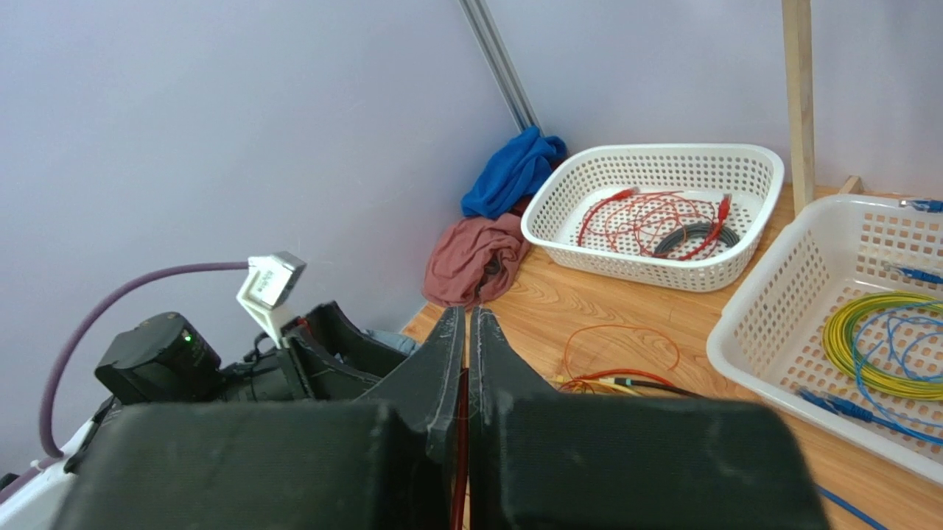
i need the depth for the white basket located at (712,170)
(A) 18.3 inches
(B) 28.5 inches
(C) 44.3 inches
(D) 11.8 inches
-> B
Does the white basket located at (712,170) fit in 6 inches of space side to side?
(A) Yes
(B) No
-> B
